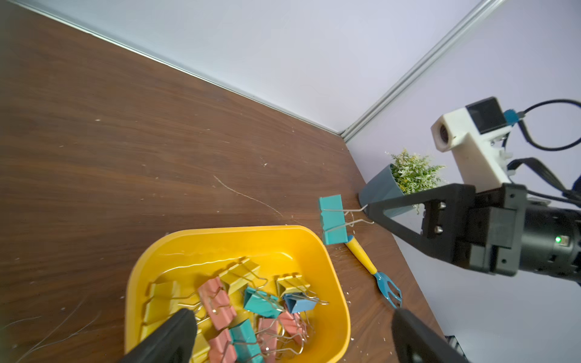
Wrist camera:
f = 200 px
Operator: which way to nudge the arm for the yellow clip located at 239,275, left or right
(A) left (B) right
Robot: A
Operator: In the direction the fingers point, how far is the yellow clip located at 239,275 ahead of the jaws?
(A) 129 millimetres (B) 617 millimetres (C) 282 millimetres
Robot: A
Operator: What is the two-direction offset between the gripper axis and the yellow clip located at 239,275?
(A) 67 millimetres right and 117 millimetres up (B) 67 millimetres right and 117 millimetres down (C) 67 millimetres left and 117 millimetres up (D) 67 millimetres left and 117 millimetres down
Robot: D
